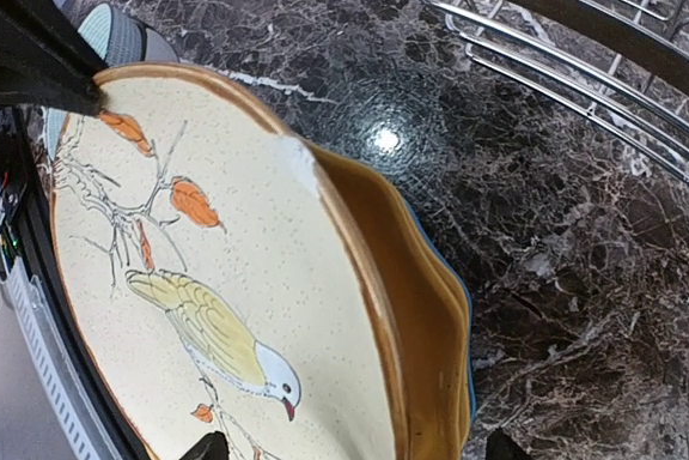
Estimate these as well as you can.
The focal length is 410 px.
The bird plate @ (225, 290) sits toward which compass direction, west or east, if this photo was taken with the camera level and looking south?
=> East.
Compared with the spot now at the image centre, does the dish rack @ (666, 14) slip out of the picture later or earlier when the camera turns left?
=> Earlier.
